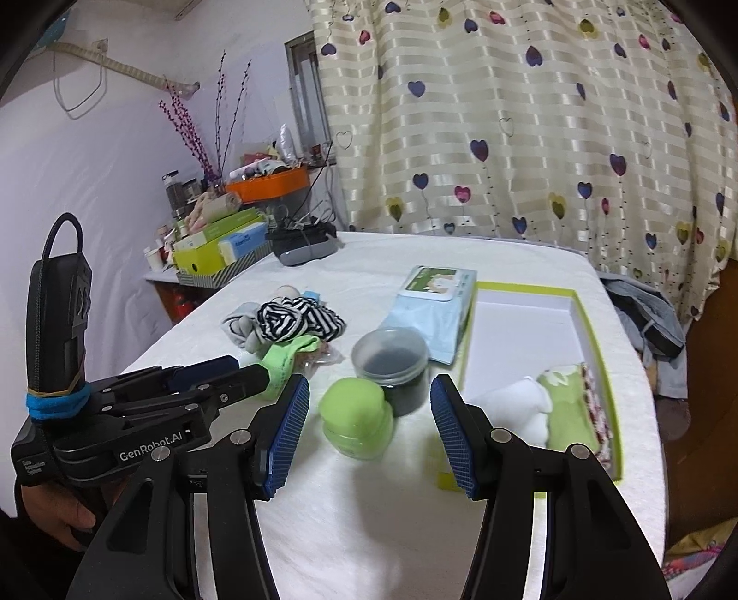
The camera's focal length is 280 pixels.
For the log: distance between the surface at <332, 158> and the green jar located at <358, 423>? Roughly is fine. roughly 93 cm
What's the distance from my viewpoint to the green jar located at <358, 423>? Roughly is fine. Approximately 19 cm.
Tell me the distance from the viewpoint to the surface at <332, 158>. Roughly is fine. Its depth is about 88 cm.
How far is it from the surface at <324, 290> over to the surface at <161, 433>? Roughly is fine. It comes to 42 cm.
